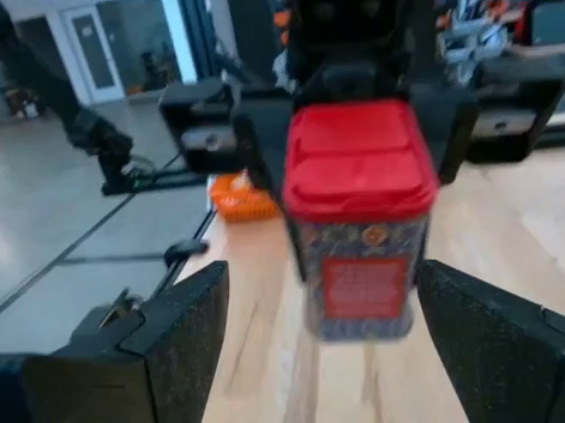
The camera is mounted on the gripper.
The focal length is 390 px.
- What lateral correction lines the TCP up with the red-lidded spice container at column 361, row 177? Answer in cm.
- Estimate: 1.4 cm to the right.
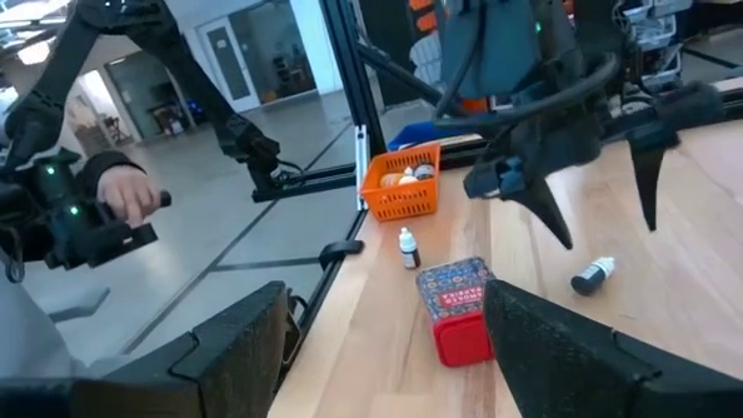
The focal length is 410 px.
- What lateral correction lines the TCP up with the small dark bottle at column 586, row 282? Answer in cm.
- Estimate: 19.8 cm to the right.
